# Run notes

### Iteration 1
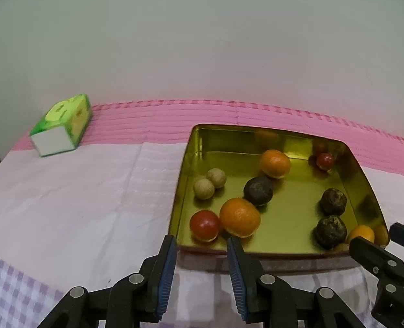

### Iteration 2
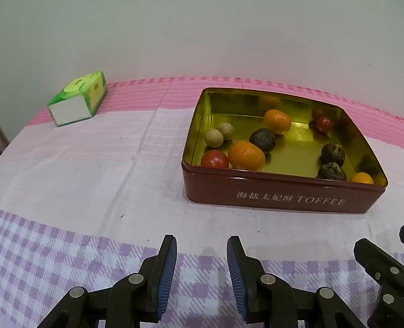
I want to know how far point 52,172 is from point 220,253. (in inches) 10.7
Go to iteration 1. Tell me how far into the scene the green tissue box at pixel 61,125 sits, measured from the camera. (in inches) 11.2
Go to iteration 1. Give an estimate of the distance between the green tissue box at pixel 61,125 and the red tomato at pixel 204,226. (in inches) 11.7
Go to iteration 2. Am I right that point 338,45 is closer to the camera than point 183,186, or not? No
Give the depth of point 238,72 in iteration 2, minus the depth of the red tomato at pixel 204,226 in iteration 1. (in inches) 9.8
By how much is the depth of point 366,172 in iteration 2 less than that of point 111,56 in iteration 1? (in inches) 6.6
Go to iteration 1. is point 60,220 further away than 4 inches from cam Yes
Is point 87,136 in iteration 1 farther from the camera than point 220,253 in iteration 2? Yes
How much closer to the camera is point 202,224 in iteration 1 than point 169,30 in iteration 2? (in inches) 7.7
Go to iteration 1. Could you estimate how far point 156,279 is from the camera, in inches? 2.9
